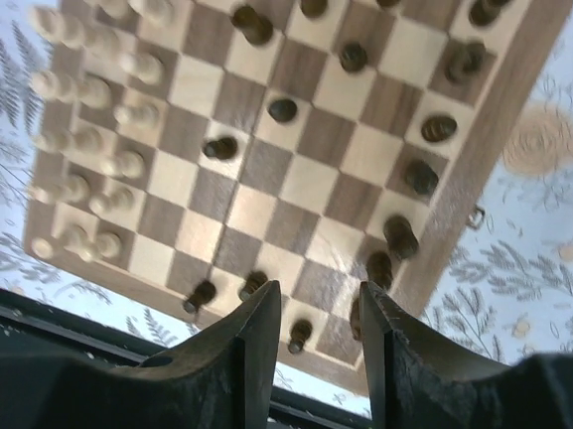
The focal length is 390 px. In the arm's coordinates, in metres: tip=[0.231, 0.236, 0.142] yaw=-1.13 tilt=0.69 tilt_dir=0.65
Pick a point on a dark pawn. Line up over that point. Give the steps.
Dark pawn: pixel (204, 293)
Going straight down, the gripper lands at: (346, 240)
Error right in the image ~ -0.096 m
Error up in the image ~ -0.037 m
Image right, in the arm's axes = (cos(yaw), sin(yaw)) = (cos(-1.13), sin(-1.13)) = (0.427, -0.904)
Image up, in the arm's axes = (-sin(yaw), cos(yaw)) = (0.904, 0.427)
Move = error right * image right + error up * image up = -0.096 * (0.427, -0.904) + (-0.037) * (0.904, 0.427) = (-0.074, 0.071) m
Goal = tip + move = (0.231, 0.236) + (-0.074, 0.071) = (0.157, 0.307) m
Length of the move = sqrt((-0.074)**2 + 0.071**2) = 0.103 m
Already lined up (within 0.02 m)? 0.103 >= 0.02, so no
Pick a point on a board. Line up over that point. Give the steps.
Board: pixel (296, 211)
Going straight down, the gripper lands at: (346, 240)
Error right in the image ~ -0.032 m
Error up in the image ~ 0.018 m
Image right, in the arm's axes = (cos(yaw), sin(yaw)) = (cos(-1.13), sin(-1.13)) = (0.427, -0.904)
Image up, in the arm's axes = (-sin(yaw), cos(yaw)) = (0.904, 0.427)
Move = error right * image right + error up * image up = -0.032 * (0.427, -0.904) + 0.018 * (0.904, 0.427) = (0.003, 0.037) m
Goal = tip + move = (0.231, 0.236) + (0.003, 0.037) = (0.234, 0.273) m
Length of the move = sqrt(0.003**2 + 0.037**2) = 0.037 m
Already lined up (within 0.02 m)? 0.037 >= 0.02, so no
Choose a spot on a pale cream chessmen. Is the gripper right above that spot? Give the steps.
Pale cream chessmen: pixel (144, 67)
Going straight down, the gripper lands at: (346, 240)
Error right in the image ~ -0.116 m
Error up in the image ~ 0.105 m
Image right, in the arm's axes = (cos(yaw), sin(yaw)) = (cos(-1.13), sin(-1.13)) = (0.427, -0.904)
Image up, in the arm's axes = (-sin(yaw), cos(yaw)) = (0.904, 0.427)
Move = error right * image right + error up * image up = -0.116 * (0.427, -0.904) + 0.105 * (0.904, 0.427) = (0.045, 0.150) m
Goal = tip + move = (0.231, 0.236) + (0.045, 0.150) = (0.276, 0.386) m
Length of the move = sqrt(0.045**2 + 0.150**2) = 0.157 m
Lined up (within 0.02 m)? 0.157 >= 0.02, so no
